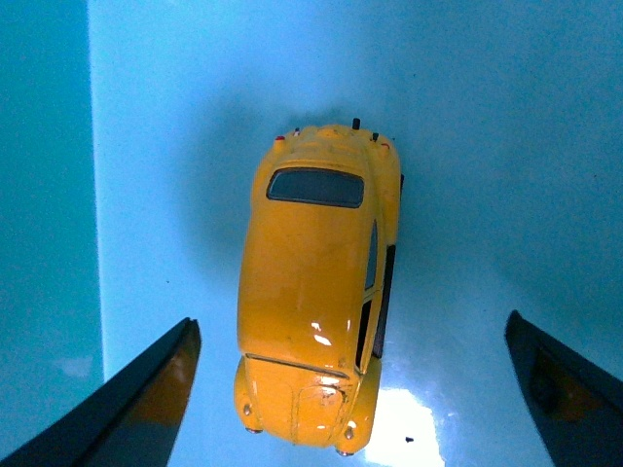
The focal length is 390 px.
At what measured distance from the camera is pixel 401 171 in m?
0.130

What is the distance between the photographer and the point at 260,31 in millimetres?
139

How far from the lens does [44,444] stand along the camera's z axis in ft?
0.198

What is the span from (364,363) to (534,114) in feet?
0.303

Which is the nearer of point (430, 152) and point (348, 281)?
point (348, 281)

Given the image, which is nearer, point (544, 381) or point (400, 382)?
point (544, 381)

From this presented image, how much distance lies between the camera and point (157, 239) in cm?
15.8

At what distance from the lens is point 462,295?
128 millimetres

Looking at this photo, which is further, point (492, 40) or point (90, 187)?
point (90, 187)

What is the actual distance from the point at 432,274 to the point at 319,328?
2.13 inches

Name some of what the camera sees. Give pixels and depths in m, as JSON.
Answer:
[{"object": "toy", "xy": [316, 293], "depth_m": 0.093}]

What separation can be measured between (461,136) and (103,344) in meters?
0.164

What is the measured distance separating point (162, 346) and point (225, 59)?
0.108m

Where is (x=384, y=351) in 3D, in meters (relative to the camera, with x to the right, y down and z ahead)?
(0.026, 0.039, 0.136)

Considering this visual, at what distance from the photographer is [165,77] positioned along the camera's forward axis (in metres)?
0.150

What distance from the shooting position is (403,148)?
13.0cm

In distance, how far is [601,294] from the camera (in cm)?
11.8

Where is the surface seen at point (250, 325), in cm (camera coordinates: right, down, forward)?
(-1.5, 2.2, 9.8)
